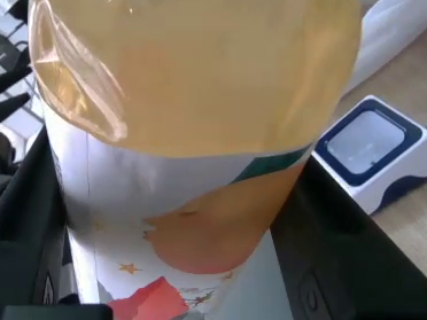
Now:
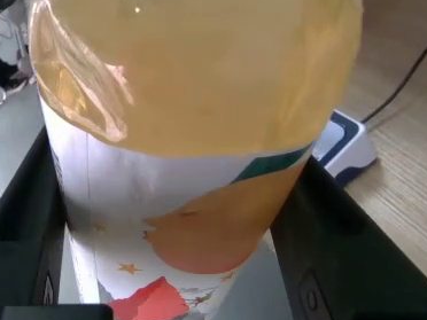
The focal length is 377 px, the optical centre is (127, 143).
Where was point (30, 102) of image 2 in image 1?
hidden
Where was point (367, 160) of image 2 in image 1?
out of view
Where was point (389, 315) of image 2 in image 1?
on the gripper
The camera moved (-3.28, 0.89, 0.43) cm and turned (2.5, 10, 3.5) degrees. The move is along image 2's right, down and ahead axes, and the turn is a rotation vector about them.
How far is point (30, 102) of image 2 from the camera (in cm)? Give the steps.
Match in image 1: hidden, so can't triangulate
Depth by eye ≈ 274.0 cm
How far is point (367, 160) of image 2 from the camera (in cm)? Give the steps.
Match in image 1: out of view, so can't triangulate
Depth by eye ≈ 44.6 cm
